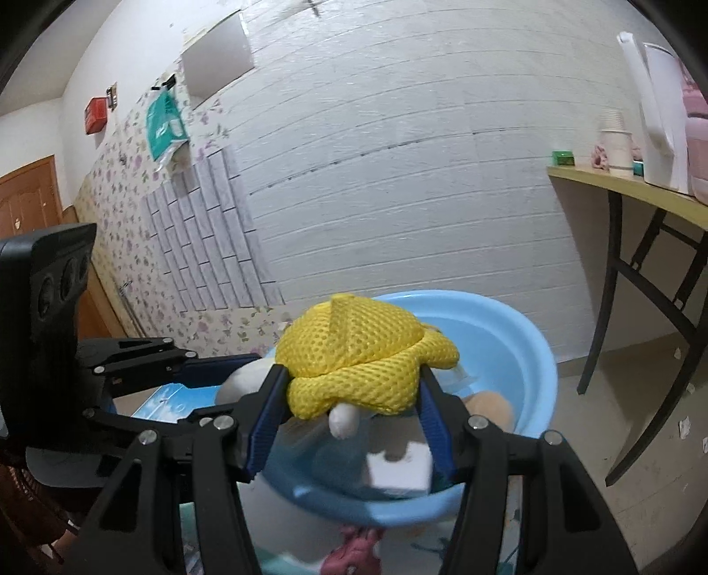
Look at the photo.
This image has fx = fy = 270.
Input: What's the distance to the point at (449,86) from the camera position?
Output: 0.492 metres
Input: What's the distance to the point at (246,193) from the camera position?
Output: 0.783 metres
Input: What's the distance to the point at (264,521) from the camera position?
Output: 0.173 metres
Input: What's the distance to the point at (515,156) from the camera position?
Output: 0.530 metres
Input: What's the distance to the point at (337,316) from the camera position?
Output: 0.113 metres
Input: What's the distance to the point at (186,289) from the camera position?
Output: 1.078 metres
